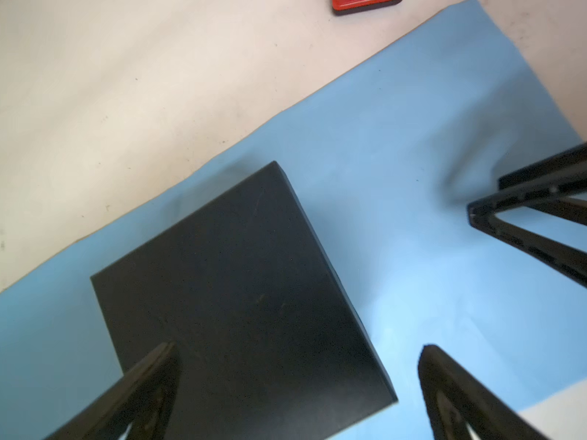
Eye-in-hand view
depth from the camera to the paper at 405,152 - 0.195 meters
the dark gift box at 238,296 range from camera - 0.133 meters
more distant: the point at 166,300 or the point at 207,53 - the point at 207,53
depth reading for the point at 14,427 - 0.241 meters
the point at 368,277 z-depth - 0.192 meters
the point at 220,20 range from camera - 0.242 meters
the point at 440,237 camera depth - 0.185 meters
